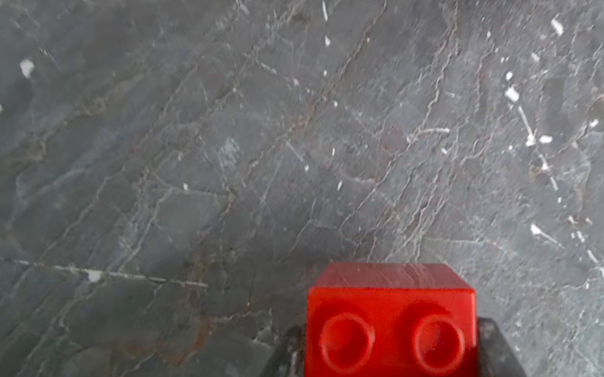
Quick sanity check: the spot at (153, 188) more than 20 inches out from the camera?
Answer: No.
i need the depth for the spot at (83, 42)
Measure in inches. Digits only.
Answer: 7.3
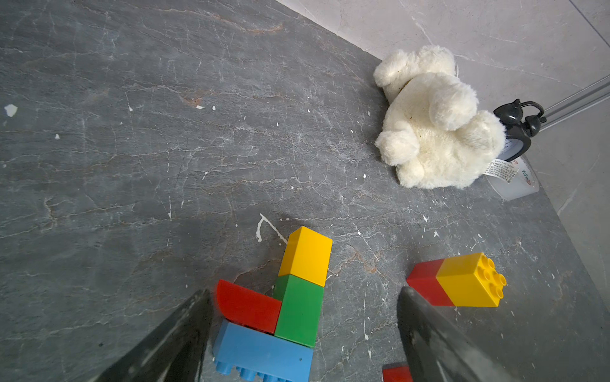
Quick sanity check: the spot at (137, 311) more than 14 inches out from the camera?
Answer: No.
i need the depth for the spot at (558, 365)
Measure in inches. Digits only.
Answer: 12.0
